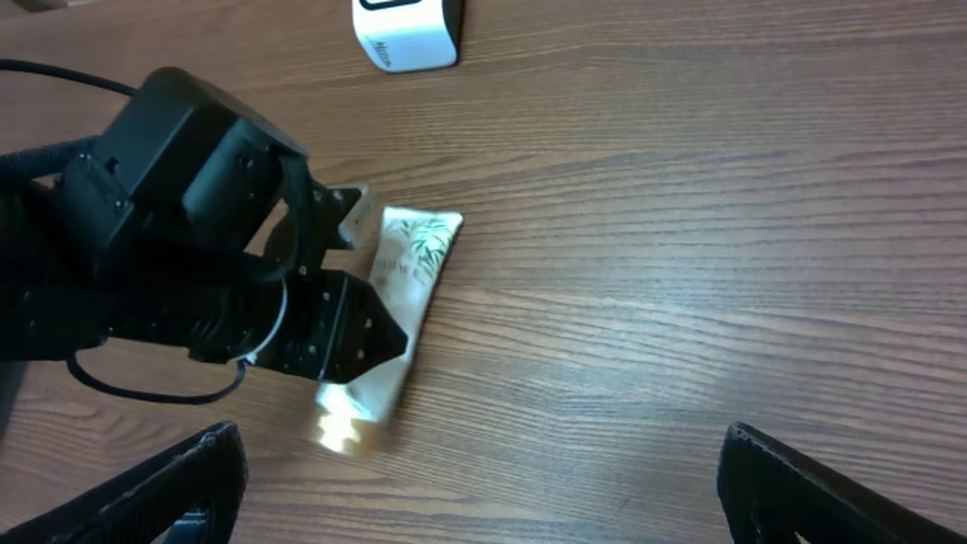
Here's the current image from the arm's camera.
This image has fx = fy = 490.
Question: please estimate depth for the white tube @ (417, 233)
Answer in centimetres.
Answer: 43.3 centimeters

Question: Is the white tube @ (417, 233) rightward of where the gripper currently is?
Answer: Nope

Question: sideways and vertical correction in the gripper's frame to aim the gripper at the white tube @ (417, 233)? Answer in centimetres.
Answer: Left by 5.6 centimeters, down by 8.0 centimeters

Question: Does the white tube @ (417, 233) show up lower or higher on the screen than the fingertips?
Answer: Higher

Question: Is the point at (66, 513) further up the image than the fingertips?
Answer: Nope

